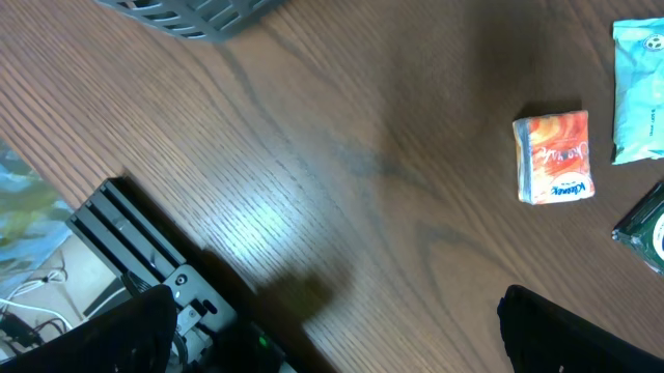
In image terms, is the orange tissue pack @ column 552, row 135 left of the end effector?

no

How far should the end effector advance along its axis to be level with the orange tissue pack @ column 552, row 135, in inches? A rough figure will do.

Around 8 in to go.

